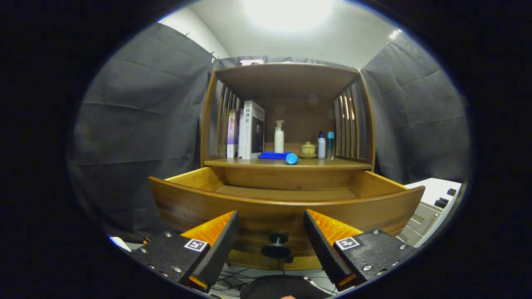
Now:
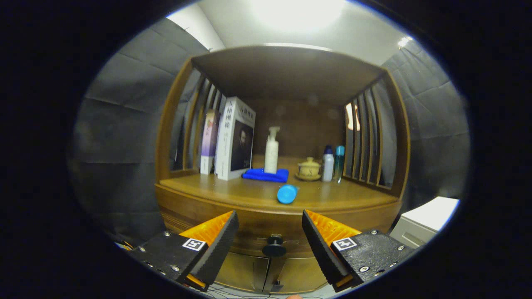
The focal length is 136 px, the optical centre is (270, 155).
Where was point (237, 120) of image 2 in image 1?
[253, 117]
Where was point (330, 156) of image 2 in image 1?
[322, 139]
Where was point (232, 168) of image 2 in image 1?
[252, 151]
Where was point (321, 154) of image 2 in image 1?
[316, 138]
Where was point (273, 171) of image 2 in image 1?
[281, 151]
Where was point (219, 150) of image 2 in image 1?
[242, 139]
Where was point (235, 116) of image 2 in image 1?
[252, 114]
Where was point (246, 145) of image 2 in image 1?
[260, 134]
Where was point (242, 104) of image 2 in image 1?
[255, 104]
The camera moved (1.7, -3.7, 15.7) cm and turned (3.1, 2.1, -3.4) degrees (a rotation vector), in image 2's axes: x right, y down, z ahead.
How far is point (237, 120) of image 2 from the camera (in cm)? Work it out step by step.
Same point in image 1: (253, 117)
Lens distortion: too large to triangulate
Depth by eye: about 35.9 cm
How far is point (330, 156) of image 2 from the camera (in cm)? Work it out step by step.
Same point in image 1: (322, 139)
Lens distortion: small
With the camera's turn undone = (322, 139) rotated by (-3.1, -2.1, 3.4) degrees = (317, 149)
Shift in x = 317 - 330 = -13 px
Pixels from centre = 317 - 270 = 47 px
Depth = (focal length * move right - pixels from centre * move ahead) / shift = (136 * 1.7 - 47 * 15.7) / (-13) = (231.2 - 737.9) / (-13) = -506.7 / (-13) = 39.0 cm
